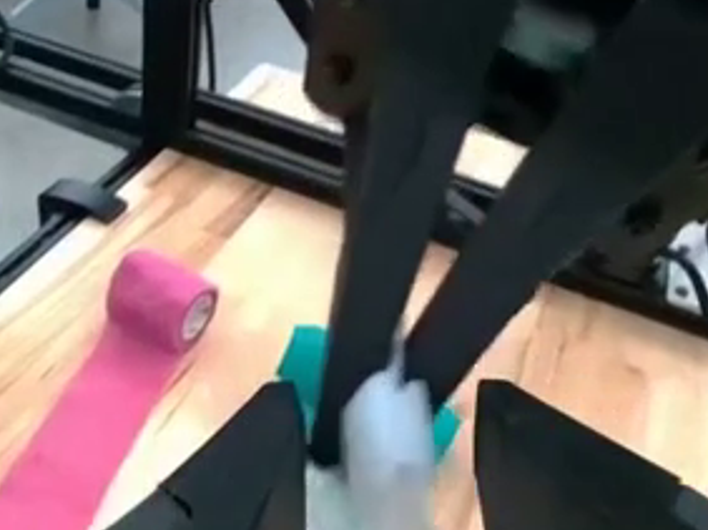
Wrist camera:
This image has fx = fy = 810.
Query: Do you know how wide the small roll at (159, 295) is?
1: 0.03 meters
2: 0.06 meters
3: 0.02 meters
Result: 2: 0.06 meters
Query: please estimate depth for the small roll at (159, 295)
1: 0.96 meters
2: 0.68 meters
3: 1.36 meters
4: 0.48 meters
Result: 4: 0.48 meters
